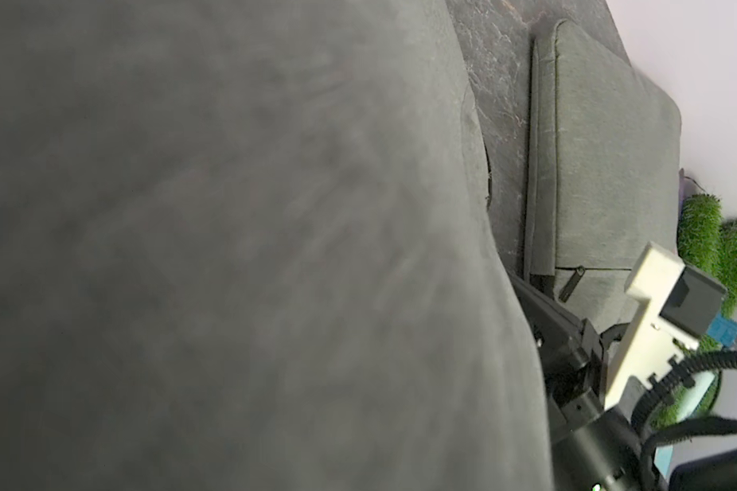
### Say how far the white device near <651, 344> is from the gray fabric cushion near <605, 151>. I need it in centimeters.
That's roughly 27.5 cm.

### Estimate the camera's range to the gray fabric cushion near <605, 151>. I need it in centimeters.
I'd say 54.2 cm.

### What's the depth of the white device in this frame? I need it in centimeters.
Around 29.4 cm.

